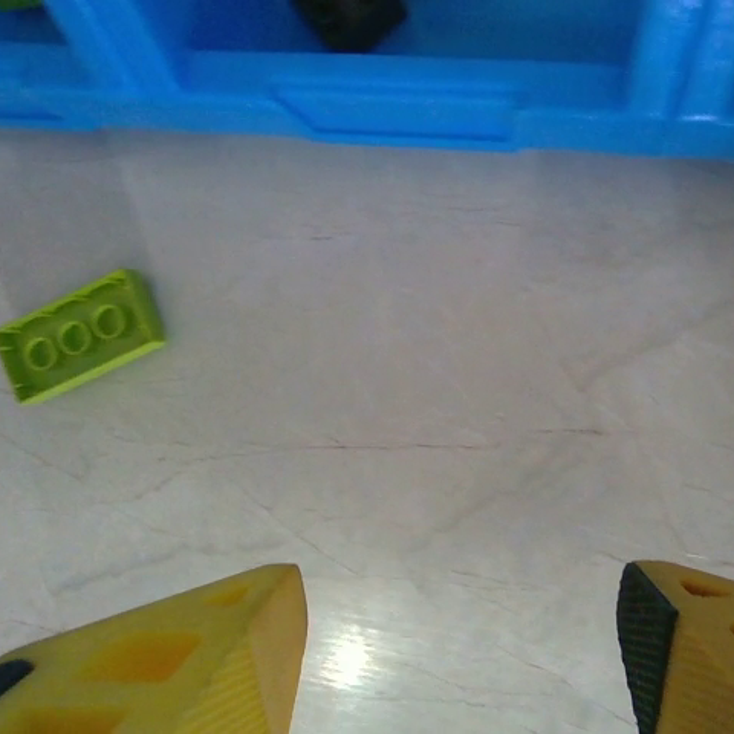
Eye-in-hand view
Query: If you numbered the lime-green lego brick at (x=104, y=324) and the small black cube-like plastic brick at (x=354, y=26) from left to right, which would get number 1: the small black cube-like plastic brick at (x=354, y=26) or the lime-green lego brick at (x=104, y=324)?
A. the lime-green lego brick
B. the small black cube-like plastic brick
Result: A
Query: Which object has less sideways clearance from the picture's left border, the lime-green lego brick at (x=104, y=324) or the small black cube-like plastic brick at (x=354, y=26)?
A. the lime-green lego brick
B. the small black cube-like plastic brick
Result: A
